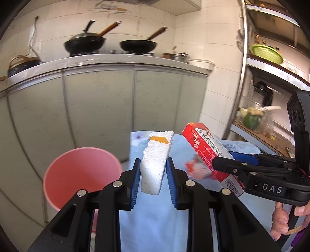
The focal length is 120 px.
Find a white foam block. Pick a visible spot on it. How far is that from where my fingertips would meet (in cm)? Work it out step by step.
Where the fingertips would meet: at (154, 163), depth ≈ 13.1 cm
White foam block: at (155, 161), depth ≈ 12.1 cm
Forward = object depth - fingertip depth = 12.1 - 13.1 = -1.0 cm
Right of the fingertips ≈ 0.2 cm
Down from the fingertips ≈ -0.5 cm
Straight-line distance = sqrt(forward^2 + right^2 + down^2) = sqrt((-1.0)^2 + 0.2^2 + (-0.5)^2) = 1.1 cm
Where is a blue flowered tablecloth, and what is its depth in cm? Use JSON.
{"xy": [155, 222], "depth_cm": 17.7}
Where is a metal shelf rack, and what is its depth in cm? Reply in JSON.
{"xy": [242, 77], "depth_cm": 45.1}
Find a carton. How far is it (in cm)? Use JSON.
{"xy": [205, 149], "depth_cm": 15.9}
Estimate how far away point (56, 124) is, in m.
0.480
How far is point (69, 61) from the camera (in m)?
0.377
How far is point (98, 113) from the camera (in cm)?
61.0
